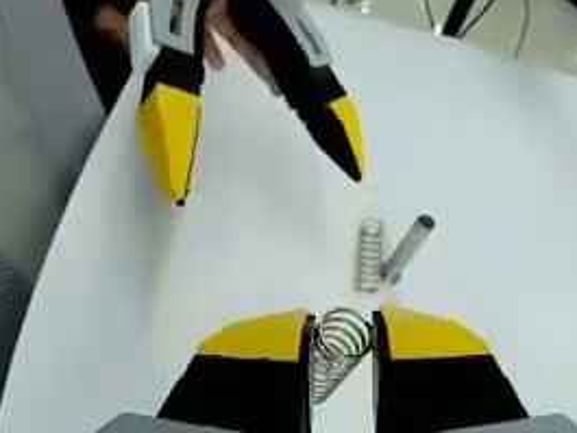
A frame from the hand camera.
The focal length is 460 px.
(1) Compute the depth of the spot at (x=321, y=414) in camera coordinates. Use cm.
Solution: 22.9cm
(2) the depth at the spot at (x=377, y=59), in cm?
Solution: 47.8cm
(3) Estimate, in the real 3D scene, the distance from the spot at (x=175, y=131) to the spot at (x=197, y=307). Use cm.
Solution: 11.0cm
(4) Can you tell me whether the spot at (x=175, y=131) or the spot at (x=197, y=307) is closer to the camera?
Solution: the spot at (x=175, y=131)
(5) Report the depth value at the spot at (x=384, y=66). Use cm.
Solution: 47.2cm
